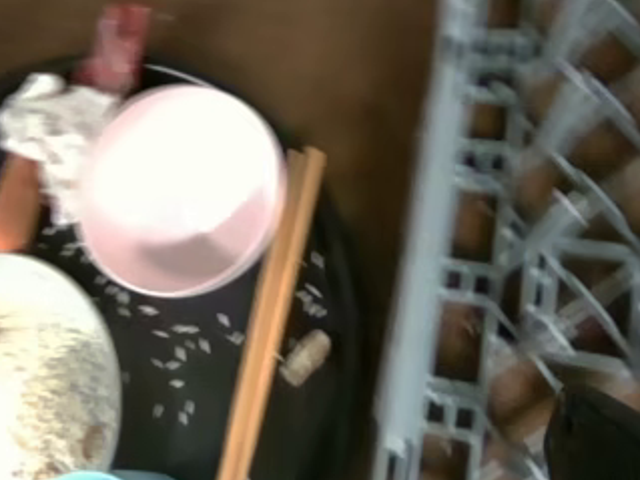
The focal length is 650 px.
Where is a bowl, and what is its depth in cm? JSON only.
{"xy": [183, 167], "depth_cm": 40.6}
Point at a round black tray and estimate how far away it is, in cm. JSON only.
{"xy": [175, 336], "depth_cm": 38.4}
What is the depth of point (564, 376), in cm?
31.5
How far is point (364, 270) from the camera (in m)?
0.37
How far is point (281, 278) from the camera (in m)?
0.35
